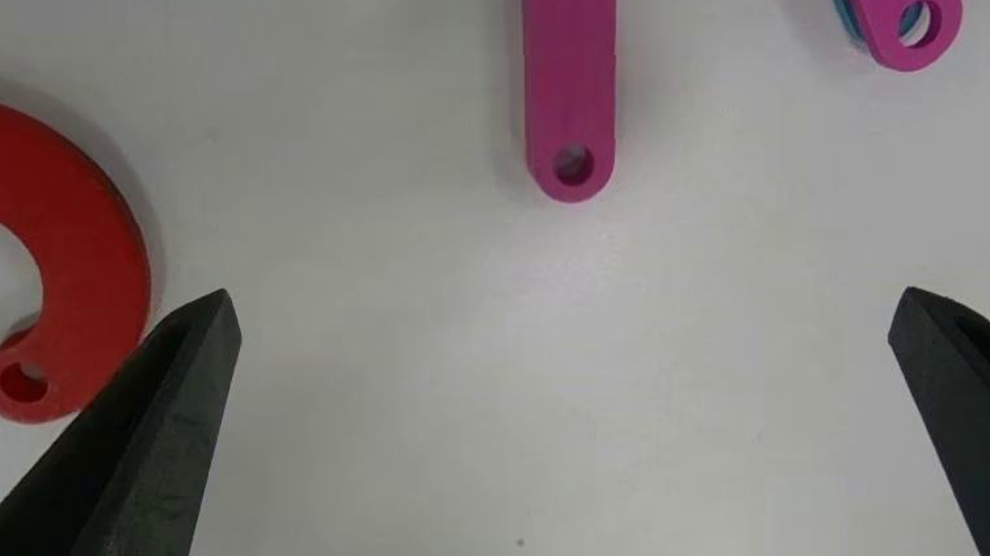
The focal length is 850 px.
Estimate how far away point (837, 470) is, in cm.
23.5
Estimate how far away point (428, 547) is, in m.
0.226
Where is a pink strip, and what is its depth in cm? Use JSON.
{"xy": [556, 99], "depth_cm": 17.3}
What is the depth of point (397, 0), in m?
0.168
